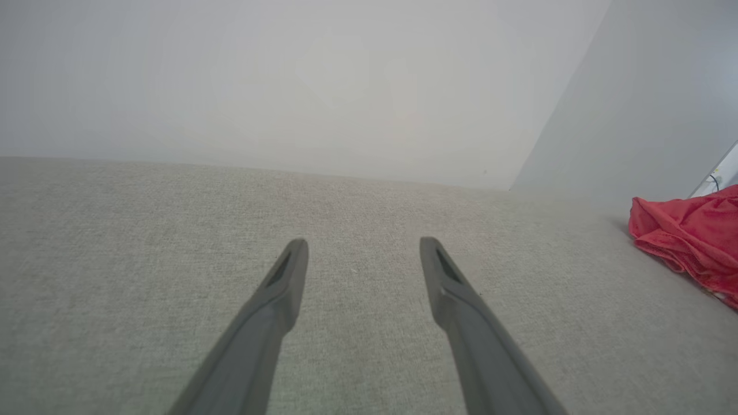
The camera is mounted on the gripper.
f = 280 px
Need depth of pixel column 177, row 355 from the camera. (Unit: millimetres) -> 131mm
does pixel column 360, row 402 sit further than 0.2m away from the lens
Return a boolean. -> False
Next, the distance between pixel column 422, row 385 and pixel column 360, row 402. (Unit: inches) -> 1.3in
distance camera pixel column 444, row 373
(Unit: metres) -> 0.149m
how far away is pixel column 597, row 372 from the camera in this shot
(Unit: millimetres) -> 166mm
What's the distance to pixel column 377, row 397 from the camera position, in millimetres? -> 136mm
